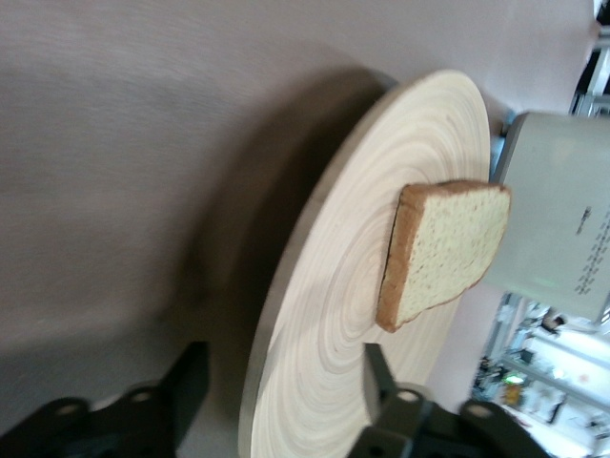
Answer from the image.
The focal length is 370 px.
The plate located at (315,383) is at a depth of 23 cm.
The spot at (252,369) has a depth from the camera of 14 cm.
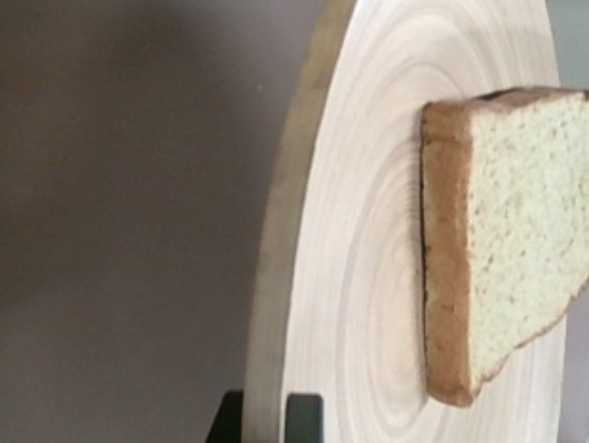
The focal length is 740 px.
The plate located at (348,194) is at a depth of 21 cm.
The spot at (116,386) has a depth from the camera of 33 cm.
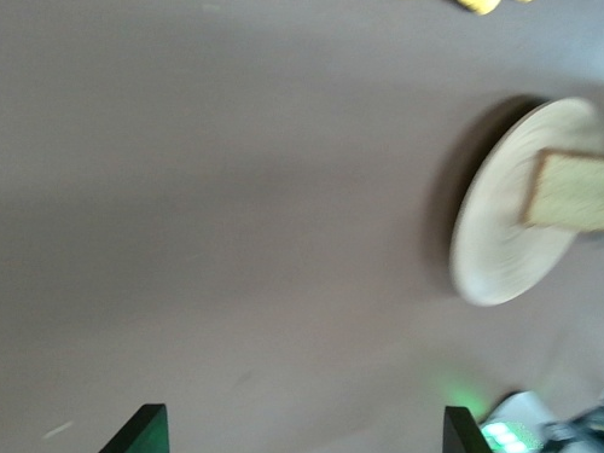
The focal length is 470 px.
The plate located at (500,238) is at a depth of 66 cm.
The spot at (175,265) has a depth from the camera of 43 cm.
